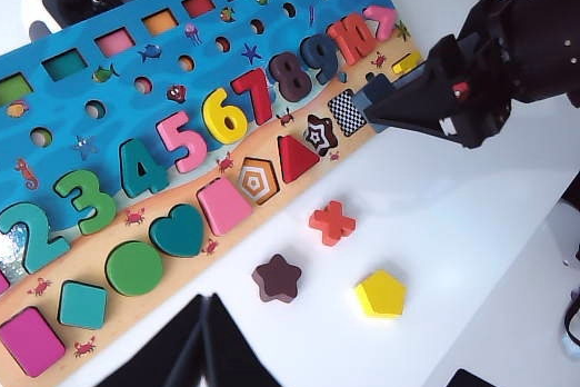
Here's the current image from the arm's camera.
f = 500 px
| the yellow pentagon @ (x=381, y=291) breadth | 3.6 cm. |
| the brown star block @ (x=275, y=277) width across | 3.2 cm. |
